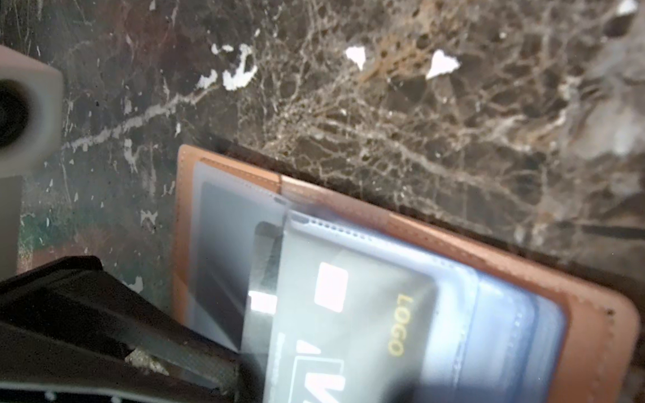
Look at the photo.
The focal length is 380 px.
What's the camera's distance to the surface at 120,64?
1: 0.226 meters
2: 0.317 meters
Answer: 1
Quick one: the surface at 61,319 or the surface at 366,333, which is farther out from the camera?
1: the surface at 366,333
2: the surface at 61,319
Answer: 2
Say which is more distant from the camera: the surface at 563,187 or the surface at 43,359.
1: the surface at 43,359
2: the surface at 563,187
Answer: 1
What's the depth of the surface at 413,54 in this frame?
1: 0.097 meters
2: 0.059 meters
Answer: 1
